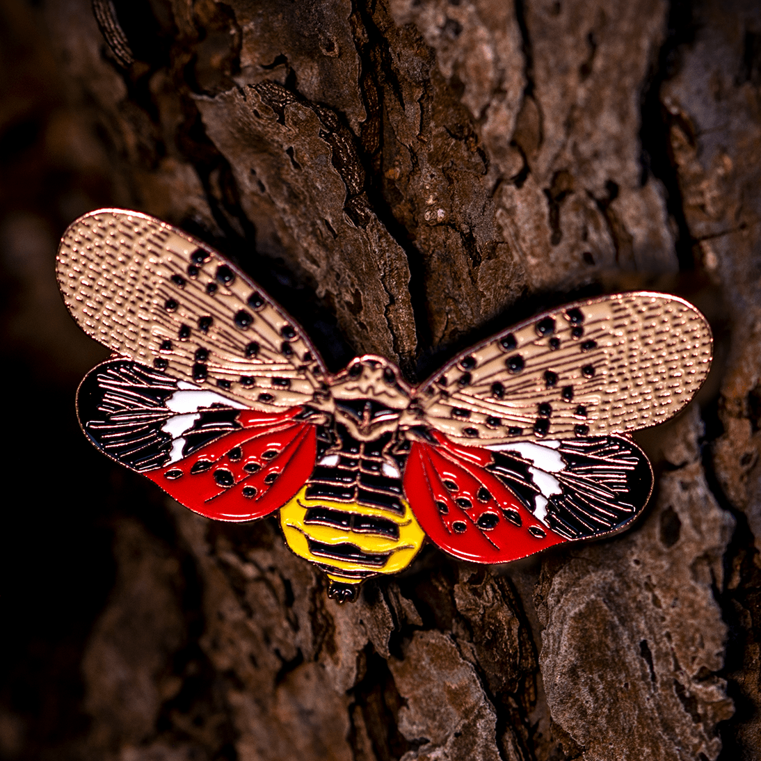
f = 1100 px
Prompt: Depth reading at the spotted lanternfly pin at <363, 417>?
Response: About 0.075 m.

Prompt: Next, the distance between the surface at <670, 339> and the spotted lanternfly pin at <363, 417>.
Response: About 0.021 m.

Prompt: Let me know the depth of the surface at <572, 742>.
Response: About 0.080 m.

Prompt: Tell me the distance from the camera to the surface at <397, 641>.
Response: About 0.083 m.

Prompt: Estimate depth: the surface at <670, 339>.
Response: About 0.070 m.

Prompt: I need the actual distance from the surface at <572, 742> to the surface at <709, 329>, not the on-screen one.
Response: About 0.031 m.

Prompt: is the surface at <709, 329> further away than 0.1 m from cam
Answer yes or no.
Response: No.

